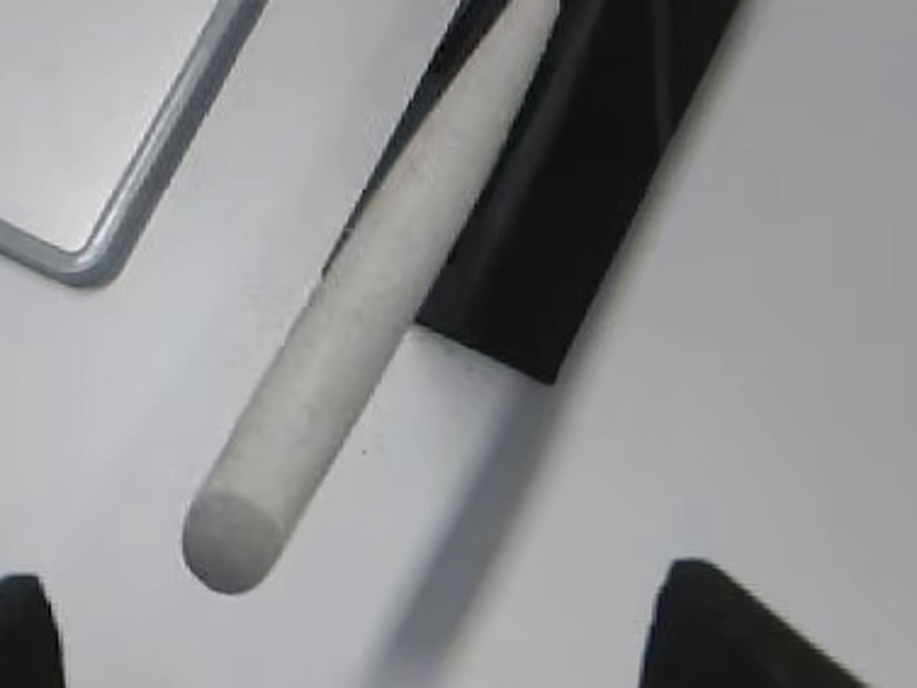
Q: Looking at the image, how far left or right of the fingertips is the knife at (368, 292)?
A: 0.4 cm right
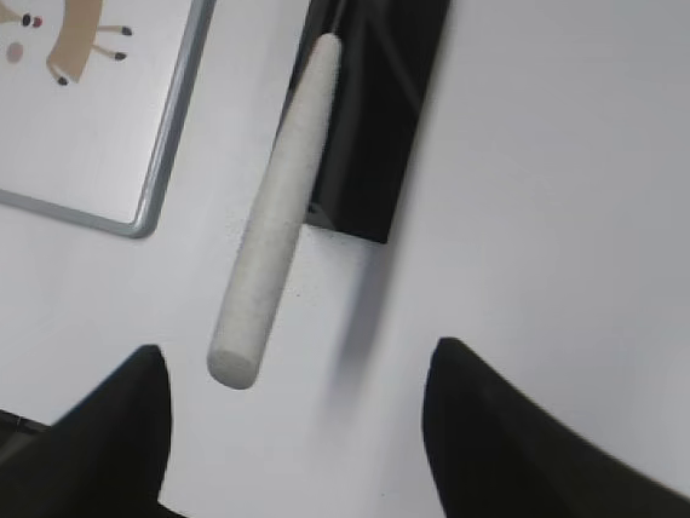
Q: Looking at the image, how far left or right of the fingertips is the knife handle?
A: 0.7 cm left
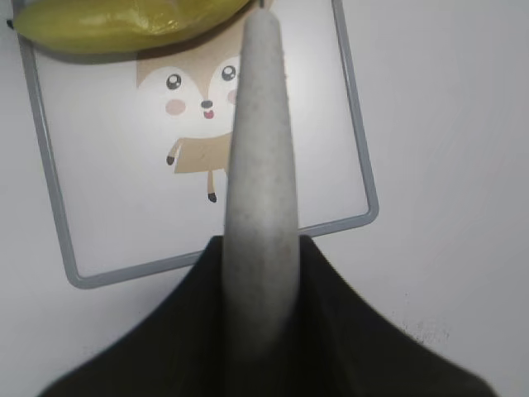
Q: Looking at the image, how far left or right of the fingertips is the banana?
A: 8.1 cm left
